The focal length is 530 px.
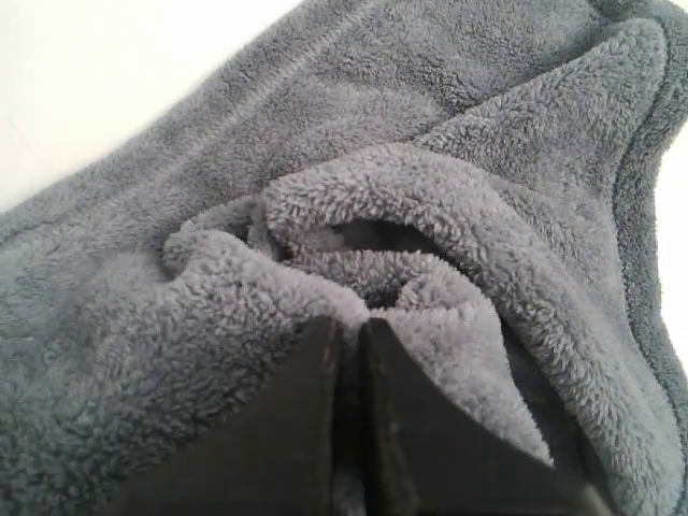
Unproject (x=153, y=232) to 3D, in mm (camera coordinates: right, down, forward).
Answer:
(-71, -2, 198)

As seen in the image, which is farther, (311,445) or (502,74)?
(502,74)

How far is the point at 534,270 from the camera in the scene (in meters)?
0.152

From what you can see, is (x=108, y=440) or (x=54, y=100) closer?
(x=108, y=440)

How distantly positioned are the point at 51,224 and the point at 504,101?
0.561ft

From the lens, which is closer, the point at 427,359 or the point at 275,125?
the point at 427,359

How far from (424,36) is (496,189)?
89mm

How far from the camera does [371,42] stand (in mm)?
233

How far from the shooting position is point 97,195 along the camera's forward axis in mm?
199

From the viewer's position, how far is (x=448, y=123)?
0.680 feet

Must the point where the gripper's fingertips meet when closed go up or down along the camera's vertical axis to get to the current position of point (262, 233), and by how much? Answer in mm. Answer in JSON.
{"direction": "up", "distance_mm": 35}

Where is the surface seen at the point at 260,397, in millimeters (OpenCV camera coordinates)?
(-13, 25, 82)

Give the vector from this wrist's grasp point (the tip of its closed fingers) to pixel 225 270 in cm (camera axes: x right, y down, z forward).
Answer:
(-2.9, -2.6, 0.4)

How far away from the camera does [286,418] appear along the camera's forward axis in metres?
0.074

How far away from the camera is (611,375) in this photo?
0.516 feet

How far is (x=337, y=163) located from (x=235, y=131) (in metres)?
0.070

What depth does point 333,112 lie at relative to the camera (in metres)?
0.222

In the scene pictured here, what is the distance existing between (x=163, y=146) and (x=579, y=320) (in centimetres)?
16.4

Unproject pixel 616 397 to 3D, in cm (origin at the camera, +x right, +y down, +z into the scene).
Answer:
(8.0, 4.7, 15.7)

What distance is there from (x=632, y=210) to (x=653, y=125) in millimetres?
34

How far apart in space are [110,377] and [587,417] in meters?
0.129

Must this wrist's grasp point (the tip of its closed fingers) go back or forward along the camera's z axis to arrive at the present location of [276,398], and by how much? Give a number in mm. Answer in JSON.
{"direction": "back", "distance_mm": 39}

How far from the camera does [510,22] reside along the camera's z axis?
9.40 inches

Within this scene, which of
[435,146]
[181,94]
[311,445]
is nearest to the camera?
[311,445]

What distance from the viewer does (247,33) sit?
232mm

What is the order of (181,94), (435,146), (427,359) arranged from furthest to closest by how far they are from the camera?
(181,94), (435,146), (427,359)

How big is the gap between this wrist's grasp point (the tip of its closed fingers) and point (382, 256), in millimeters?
41
